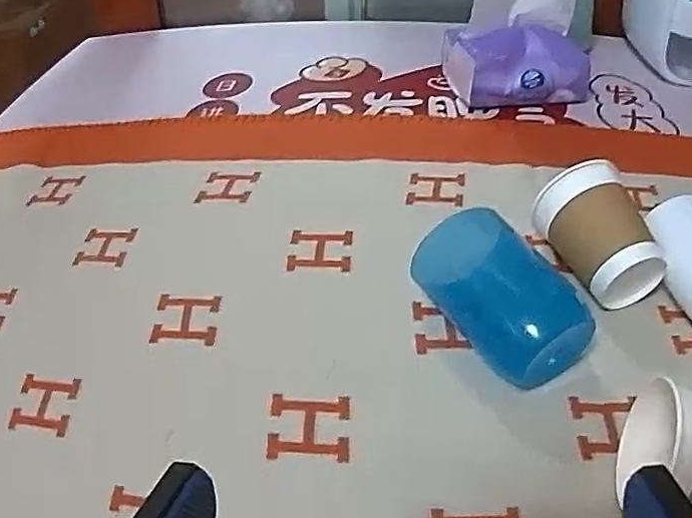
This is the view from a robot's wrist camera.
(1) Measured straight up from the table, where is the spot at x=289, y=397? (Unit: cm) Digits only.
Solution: 0
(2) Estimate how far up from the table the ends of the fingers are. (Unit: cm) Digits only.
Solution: 18
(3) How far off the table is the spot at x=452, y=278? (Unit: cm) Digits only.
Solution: 4
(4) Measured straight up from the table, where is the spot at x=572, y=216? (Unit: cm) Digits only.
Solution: 5
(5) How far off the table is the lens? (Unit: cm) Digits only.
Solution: 30
